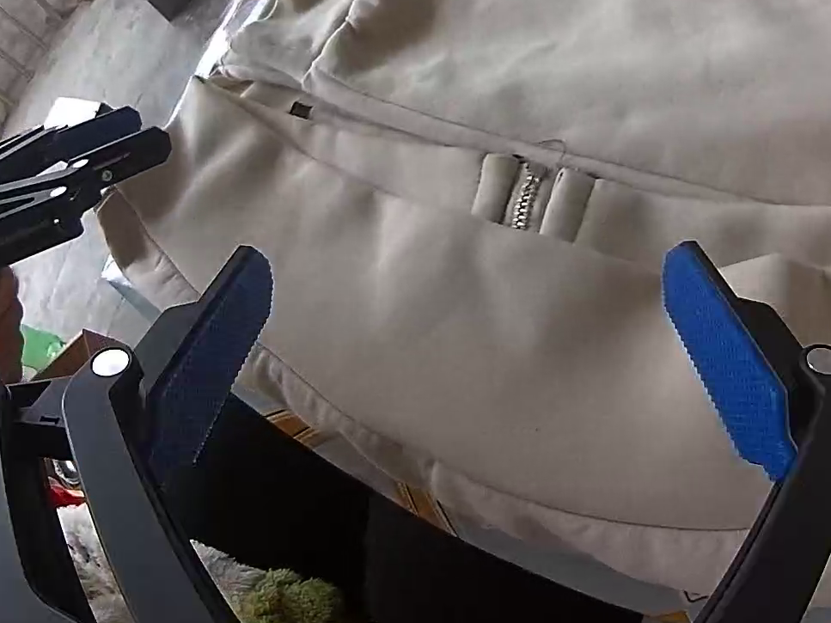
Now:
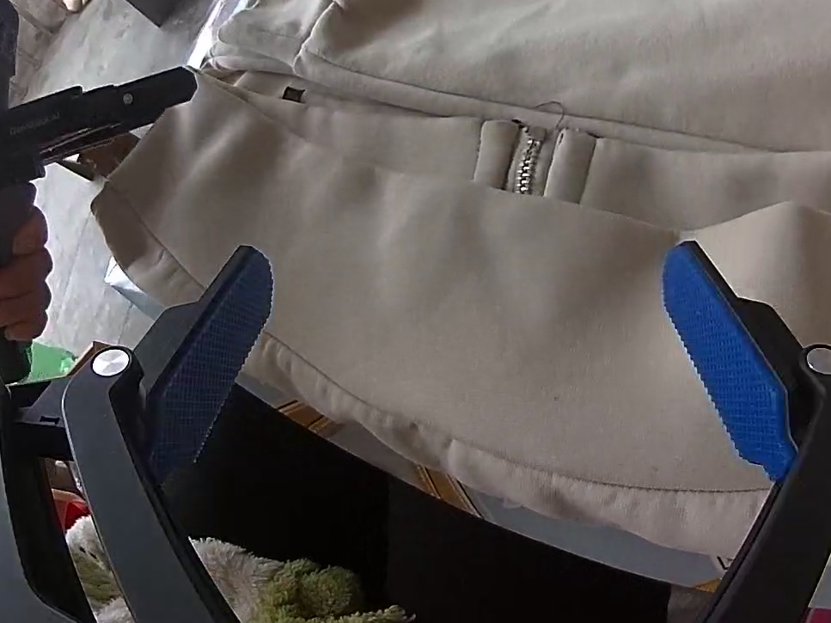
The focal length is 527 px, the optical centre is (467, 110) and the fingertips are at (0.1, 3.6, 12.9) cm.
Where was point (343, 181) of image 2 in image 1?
[344, 202]
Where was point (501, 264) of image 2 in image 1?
[494, 297]
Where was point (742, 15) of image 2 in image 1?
[746, 63]
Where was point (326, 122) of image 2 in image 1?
[331, 141]
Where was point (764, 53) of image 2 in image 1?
[765, 104]
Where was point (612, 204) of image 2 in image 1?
[606, 245]
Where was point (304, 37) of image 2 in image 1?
[315, 54]
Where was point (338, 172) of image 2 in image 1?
[339, 192]
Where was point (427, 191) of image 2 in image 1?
[425, 219]
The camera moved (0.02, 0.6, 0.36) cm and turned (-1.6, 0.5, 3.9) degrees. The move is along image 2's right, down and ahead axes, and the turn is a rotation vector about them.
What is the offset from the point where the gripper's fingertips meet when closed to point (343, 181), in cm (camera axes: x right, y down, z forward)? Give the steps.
Same point in image 1: (344, 202)
Lens distortion: too large to triangulate
Depth by eye ≈ 19.8 cm
Right of the camera ≈ -4.8 cm
Down from the camera ≈ 2.8 cm
From the fingertips = (right, down, depth) - fingertips = (-4.8, 2.8, 19.8) - (0.1, 3.6, 12.9) = (-4.9, -0.8, 6.9) cm
Between the fingers? no
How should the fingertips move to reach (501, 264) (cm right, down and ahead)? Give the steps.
Same point in image 1: (494, 297)
Lens distortion: too large to triangulate
Depth by eye ≈ 15.6 cm
Right of the camera ≈ 1.1 cm
Down from the camera ≈ 4.7 cm
From the fingertips = (right, down, depth) - fingertips = (1.1, 4.7, 15.6) - (0.1, 3.6, 12.9) = (1.0, 1.1, 2.7) cm
Between the fingers? no
